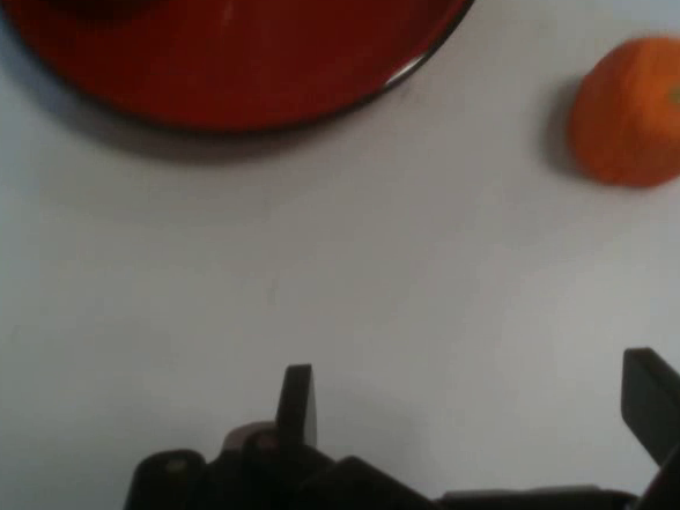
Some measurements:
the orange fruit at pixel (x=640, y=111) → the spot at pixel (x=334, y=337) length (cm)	15.8
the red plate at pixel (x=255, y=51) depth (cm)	32.5
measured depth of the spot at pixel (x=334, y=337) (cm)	31.1
